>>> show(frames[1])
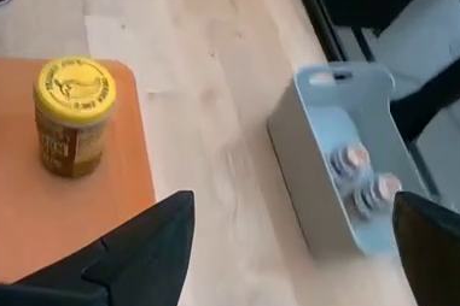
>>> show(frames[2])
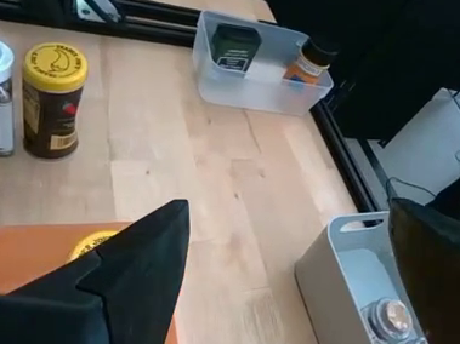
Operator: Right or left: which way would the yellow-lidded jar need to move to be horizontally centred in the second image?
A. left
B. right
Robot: B
